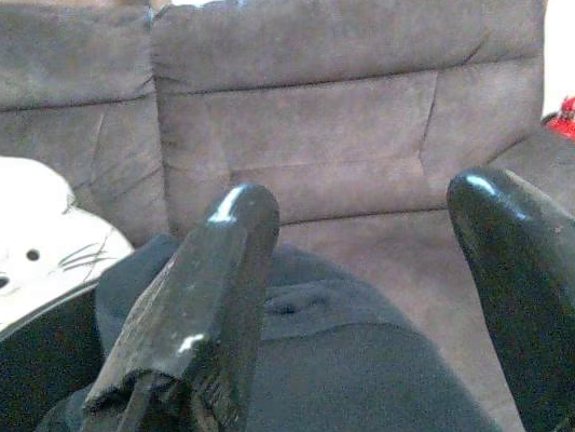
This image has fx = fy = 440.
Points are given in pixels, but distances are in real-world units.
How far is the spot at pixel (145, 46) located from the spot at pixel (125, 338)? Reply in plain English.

Roughly 1032mm in a straight line.

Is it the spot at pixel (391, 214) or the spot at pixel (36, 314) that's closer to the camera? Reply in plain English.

It looks like the spot at pixel (36, 314) is nearer.

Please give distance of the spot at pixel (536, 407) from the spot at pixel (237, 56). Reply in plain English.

Best guess: 963mm.

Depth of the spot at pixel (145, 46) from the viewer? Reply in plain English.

That's 975mm.

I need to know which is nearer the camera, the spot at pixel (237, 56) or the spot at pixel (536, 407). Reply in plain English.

The spot at pixel (536, 407) is in front.

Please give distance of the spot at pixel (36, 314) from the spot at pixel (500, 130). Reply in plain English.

The distance is about 942mm.

